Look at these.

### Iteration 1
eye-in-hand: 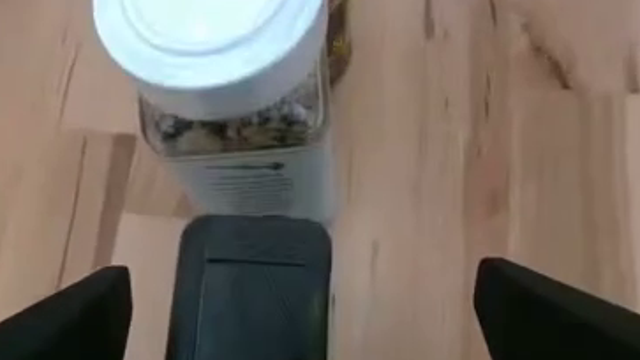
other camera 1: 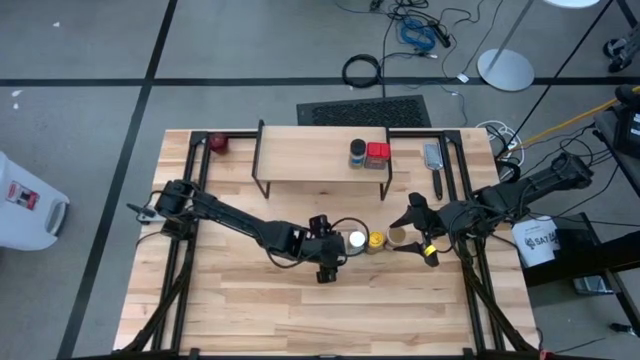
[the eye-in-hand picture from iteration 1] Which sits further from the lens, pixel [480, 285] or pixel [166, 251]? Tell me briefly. I think pixel [166, 251].
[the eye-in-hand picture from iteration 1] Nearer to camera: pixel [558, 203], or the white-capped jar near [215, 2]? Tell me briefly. Going with the white-capped jar near [215, 2].

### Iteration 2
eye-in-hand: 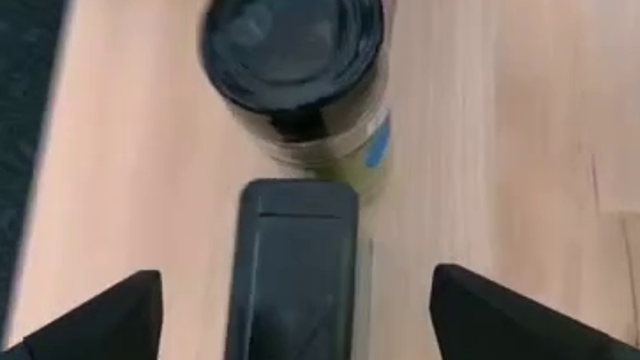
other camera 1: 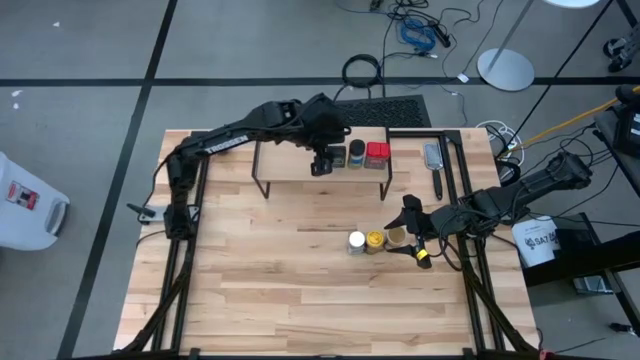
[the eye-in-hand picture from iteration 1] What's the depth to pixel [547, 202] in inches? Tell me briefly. Estimated at 8.0in.

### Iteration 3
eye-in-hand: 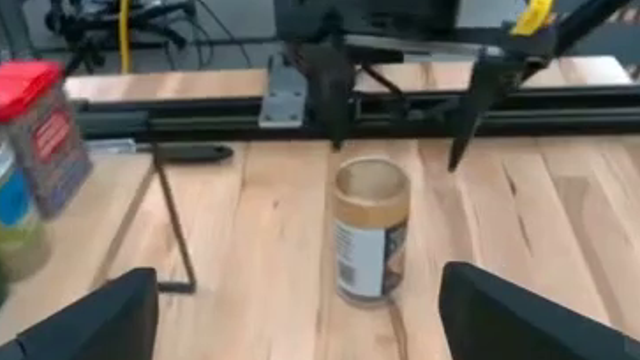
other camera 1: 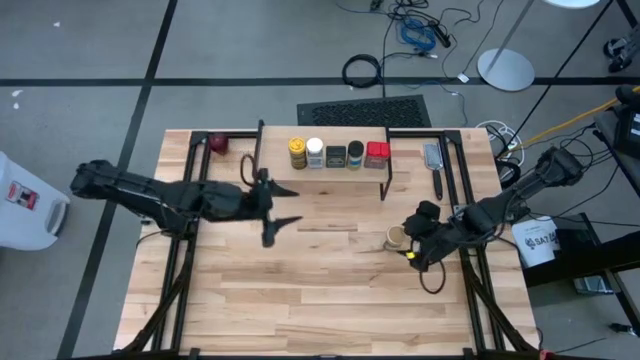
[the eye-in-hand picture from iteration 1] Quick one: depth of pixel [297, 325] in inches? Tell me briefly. Around 4.4in.
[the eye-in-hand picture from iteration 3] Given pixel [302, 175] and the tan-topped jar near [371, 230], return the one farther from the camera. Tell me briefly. Pixel [302, 175] is further away.
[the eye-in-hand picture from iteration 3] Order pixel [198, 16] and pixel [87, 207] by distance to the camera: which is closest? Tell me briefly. Pixel [87, 207].
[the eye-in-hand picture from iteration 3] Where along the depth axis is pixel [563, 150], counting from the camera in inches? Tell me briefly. About 25.7in from the camera.
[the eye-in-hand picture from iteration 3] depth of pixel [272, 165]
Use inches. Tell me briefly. Roughly 25.8in.
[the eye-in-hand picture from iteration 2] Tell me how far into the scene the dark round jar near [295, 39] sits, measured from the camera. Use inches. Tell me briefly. The depth is 5.2in.
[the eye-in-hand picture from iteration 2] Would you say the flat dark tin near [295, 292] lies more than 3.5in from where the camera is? Yes
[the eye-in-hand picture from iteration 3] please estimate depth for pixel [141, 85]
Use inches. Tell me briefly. Roughly 32.3in from the viewpoint.
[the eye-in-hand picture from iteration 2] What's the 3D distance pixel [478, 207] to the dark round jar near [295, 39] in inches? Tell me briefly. About 4.8in.
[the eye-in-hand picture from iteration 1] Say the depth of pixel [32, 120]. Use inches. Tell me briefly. The camera is 8.7in from pixel [32, 120].
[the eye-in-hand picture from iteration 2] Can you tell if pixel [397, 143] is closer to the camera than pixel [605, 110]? Yes
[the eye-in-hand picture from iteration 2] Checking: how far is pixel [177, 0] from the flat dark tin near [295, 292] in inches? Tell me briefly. 7.2in or so.
